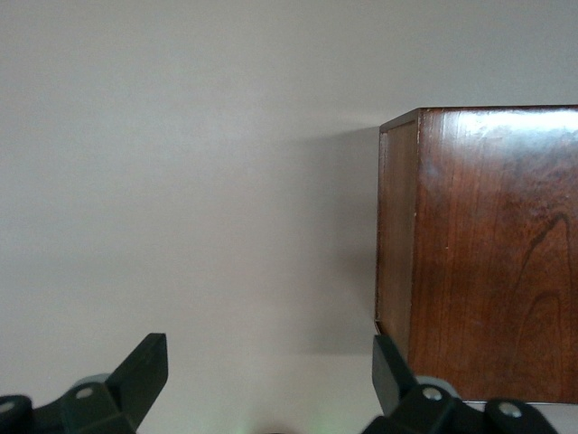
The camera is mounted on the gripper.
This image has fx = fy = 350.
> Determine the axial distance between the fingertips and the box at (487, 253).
Approx. 22.5 cm.
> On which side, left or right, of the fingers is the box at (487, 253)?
Right.
